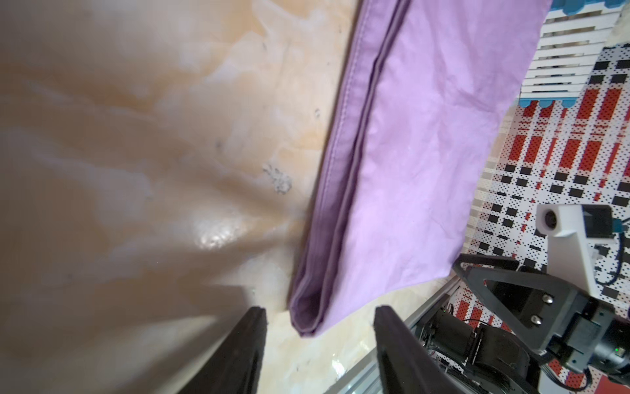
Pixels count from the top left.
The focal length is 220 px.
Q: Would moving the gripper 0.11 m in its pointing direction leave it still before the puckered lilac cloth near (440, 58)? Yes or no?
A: no
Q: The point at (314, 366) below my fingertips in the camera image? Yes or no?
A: Yes.
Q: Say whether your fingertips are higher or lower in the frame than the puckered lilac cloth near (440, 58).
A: The fingertips are lower in the frame.
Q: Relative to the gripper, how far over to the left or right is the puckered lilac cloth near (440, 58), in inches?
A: Best guess: 2.9 in to the right.
